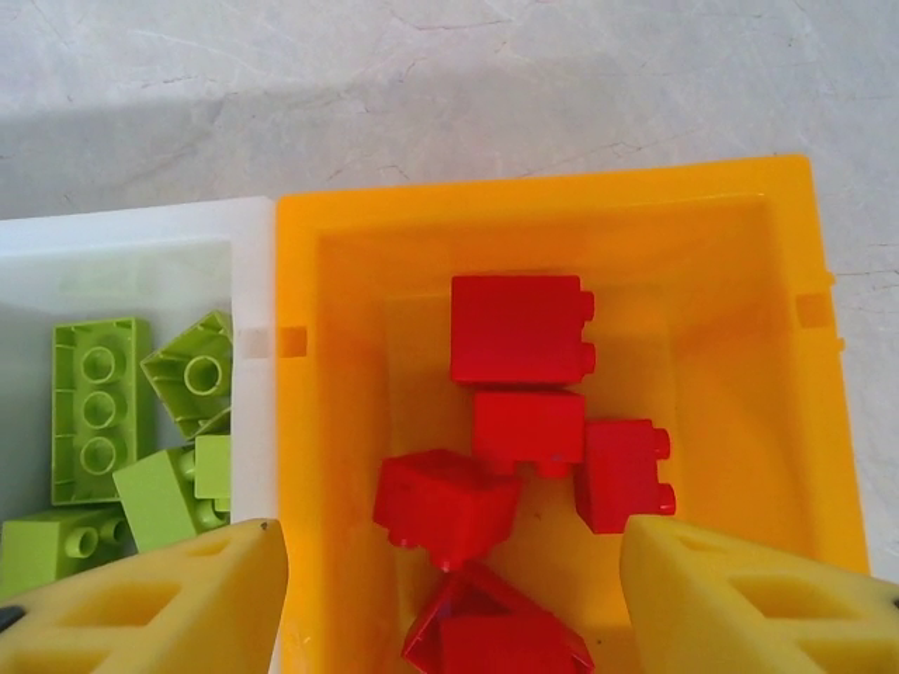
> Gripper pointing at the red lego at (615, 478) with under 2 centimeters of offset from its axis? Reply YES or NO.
NO
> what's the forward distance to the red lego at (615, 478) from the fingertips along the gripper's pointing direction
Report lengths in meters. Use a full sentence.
Along where the gripper points, the separation between its tips and the red lego at (615, 478) is 0.056 meters.
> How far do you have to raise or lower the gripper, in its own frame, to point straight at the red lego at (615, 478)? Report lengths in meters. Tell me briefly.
It's 0.033 meters down.
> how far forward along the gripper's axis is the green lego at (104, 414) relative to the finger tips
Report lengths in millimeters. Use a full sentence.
Along the tool axis, the green lego at (104, 414) sits beyond the tool tip by 95 millimeters.
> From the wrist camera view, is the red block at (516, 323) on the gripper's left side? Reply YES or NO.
NO
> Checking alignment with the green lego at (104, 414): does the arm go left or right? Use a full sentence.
Aligning the TCP with the green lego at (104, 414) requires a shift to the left.
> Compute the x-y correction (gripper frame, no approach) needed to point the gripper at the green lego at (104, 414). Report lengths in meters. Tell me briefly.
It's 0.122 meters left and 0.038 meters down.
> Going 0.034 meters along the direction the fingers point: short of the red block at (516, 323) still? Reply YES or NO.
YES
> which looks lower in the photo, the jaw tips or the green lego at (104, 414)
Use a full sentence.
The jaw tips are lower in the photo.
